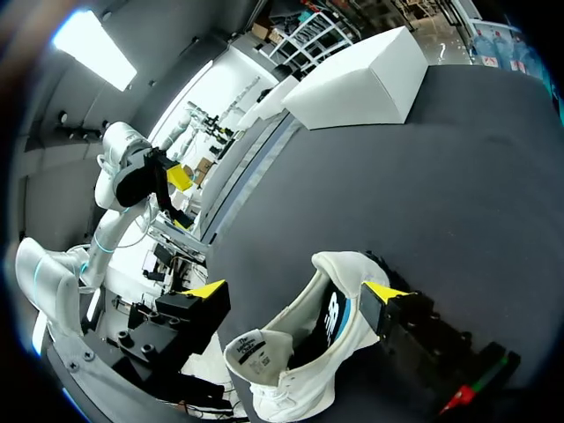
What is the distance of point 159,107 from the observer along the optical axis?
2.863m

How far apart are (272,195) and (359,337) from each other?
0.474 m

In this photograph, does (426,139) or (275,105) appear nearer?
(426,139)

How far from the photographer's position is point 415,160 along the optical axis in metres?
0.243

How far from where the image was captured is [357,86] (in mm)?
276

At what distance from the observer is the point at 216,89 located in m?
3.394

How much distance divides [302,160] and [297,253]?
28.8cm

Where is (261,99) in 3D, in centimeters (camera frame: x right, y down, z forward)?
(-64.4, -223.7, 296.2)

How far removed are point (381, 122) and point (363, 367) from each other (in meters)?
0.442

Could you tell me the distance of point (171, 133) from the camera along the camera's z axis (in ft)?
3.465

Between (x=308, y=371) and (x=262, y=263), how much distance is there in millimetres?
322

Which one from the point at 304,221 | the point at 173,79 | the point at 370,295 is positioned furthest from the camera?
the point at 173,79

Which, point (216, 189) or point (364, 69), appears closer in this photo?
point (364, 69)

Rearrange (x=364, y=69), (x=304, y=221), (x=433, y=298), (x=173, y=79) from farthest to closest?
(x=173, y=79) > (x=304, y=221) > (x=364, y=69) > (x=433, y=298)

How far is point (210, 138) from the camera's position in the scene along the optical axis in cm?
354.4

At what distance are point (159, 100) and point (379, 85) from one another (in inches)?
191.16

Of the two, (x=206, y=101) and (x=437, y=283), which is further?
(x=206, y=101)

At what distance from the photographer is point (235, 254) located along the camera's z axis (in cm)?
55.3

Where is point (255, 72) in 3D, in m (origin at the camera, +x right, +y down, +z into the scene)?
(-1.013, -3.646, 3.552)

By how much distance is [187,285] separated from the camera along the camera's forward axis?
3530mm

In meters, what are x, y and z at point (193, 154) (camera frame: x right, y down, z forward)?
(-2.338, -1.431, 3.621)

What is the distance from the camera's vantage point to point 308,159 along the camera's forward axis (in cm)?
49.4

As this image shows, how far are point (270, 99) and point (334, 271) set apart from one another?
51.16 inches
